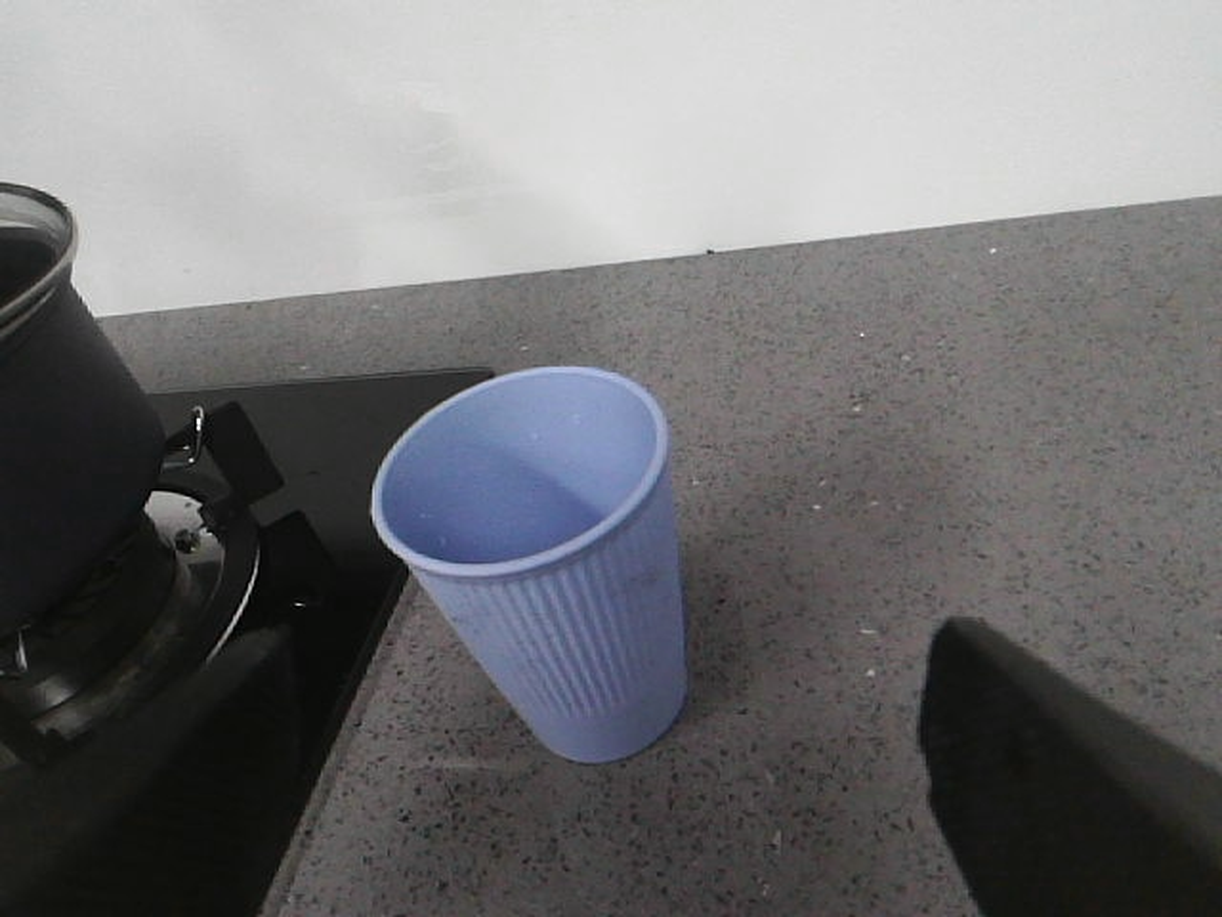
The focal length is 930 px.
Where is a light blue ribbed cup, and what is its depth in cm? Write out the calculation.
Pixel: (524, 497)
Edges: (460, 395), (684, 683)
Apparent size = √((684 - 460)² + (683 - 395)²) = 365 px
Actual size ≈ 11.3 cm
Depth = focal length × actual size / apparent size = 930 × 11.3 / 365 = 28.8 cm
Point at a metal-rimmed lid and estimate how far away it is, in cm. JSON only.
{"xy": [52, 220], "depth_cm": 33.8}
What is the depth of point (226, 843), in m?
0.09
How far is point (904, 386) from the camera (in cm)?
40.3
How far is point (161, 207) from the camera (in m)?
0.57
